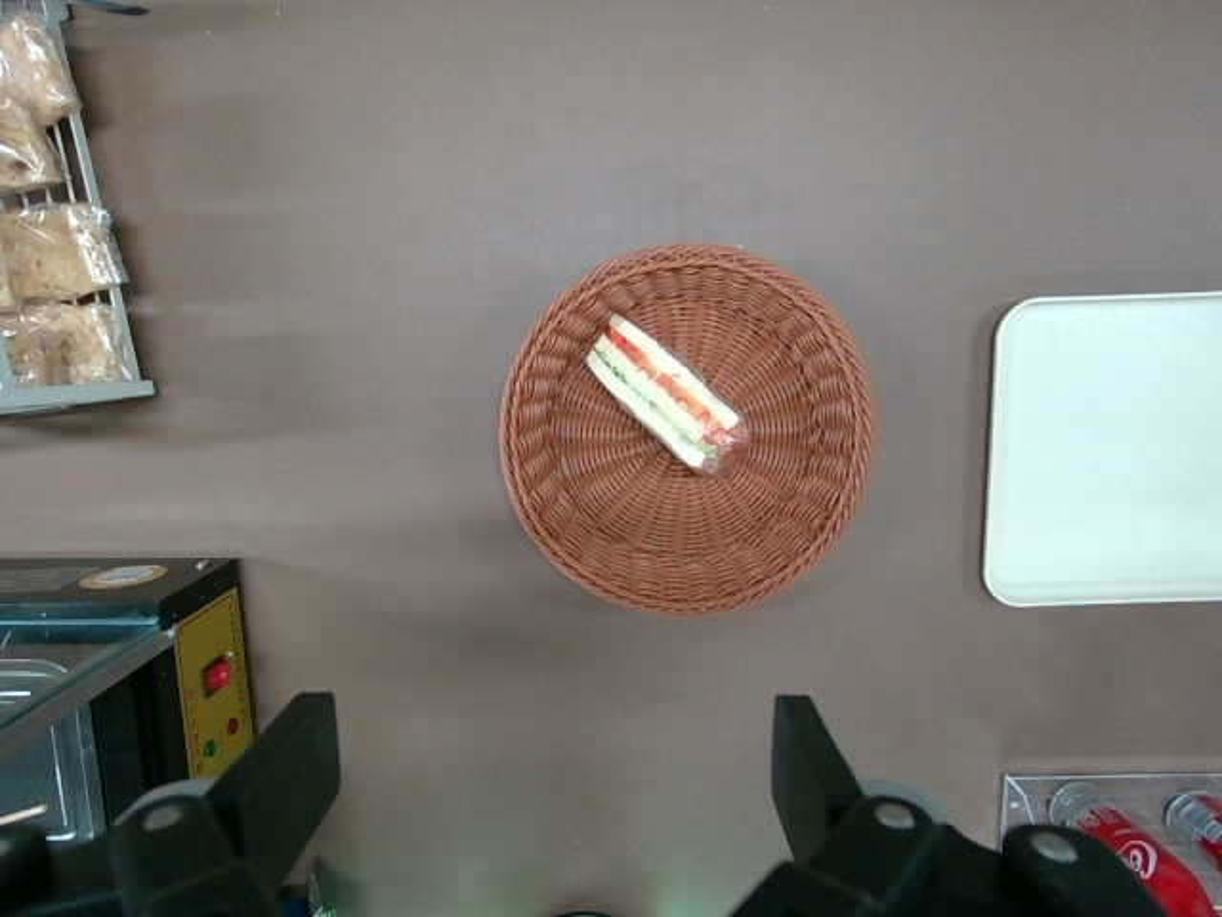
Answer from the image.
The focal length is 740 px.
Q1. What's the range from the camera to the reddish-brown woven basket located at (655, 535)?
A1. Relative to the camera, the reddish-brown woven basket located at (655, 535) sits at a depth of 636 mm.

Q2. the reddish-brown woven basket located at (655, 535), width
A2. In reality, the reddish-brown woven basket located at (655, 535) is 288 mm wide.

